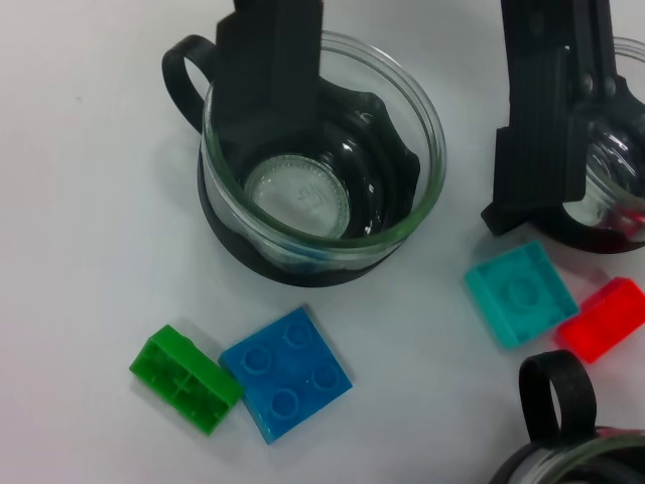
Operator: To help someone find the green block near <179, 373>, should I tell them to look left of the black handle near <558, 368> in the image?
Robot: Yes.
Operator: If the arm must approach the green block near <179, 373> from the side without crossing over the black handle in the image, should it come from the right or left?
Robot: Left.
